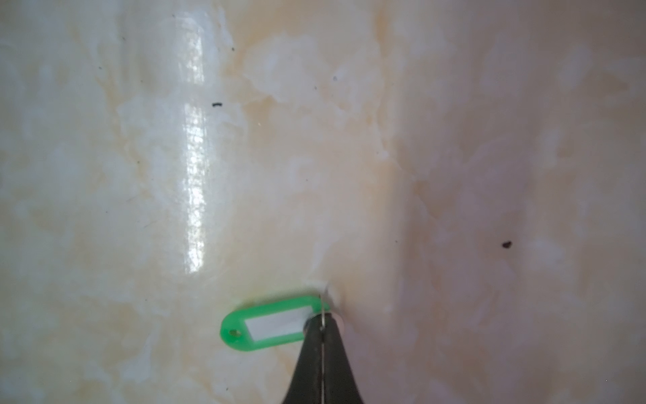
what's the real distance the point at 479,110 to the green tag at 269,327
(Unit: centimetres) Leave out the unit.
12.7

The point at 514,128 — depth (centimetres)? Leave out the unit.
9.9

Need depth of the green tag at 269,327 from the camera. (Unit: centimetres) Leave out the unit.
10.1

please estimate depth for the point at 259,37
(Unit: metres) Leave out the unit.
0.089

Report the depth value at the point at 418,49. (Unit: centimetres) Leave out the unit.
9.2

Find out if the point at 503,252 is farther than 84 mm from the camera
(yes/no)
yes

